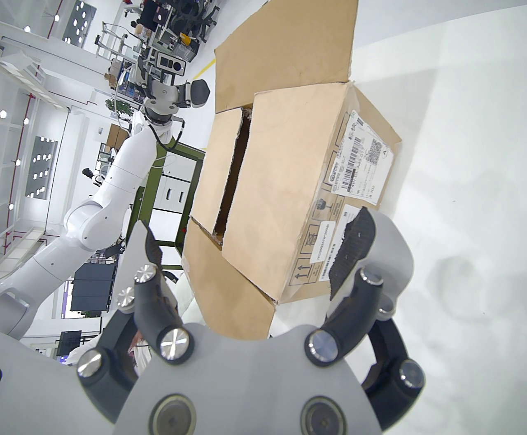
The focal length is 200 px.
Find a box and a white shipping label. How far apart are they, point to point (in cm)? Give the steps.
Box: at (301, 150), depth ≈ 20.6 cm
White shipping label: at (363, 162), depth ≈ 21.8 cm
Gap in the image plane ≈ 7.5 cm
Depth gap = 21.8 - 20.6 = 1.2 cm
Straight-line distance = √(gap in the image plane² + depth gap²) = √(7.5² + 1.2²) = 7.6 cm
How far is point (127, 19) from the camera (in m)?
4.243
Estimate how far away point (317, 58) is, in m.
0.192
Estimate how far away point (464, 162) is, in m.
0.212
